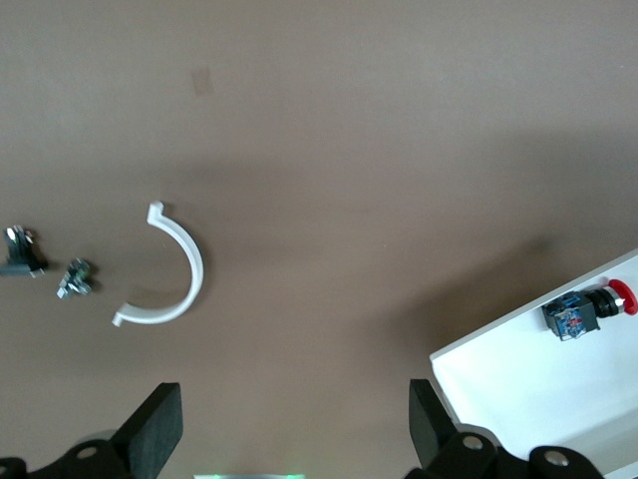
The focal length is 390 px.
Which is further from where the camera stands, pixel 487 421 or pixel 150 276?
pixel 150 276

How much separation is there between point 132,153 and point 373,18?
1.115 feet

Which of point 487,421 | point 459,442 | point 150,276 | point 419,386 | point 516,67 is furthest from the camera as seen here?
point 150,276

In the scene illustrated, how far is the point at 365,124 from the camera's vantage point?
1.582 ft

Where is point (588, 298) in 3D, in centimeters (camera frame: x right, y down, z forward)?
(31.6, 6.5, 45.4)

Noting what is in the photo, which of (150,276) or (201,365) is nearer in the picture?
(150,276)

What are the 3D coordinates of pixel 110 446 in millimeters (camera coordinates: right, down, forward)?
(-60, 57, 108)

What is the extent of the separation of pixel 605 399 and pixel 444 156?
0.382 meters

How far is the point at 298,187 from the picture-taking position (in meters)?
0.508

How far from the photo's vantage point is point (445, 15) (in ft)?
1.455

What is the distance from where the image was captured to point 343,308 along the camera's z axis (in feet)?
1.858

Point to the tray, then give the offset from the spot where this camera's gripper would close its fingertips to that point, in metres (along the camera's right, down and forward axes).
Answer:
(539,399), offset (0.296, 0.142, 0.339)

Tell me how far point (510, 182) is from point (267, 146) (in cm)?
32.1

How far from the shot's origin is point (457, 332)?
0.581m

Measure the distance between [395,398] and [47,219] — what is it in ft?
1.888

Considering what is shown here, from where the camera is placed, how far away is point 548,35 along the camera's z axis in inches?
17.72

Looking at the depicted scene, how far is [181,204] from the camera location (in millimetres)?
515

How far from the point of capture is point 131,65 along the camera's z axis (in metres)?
0.460
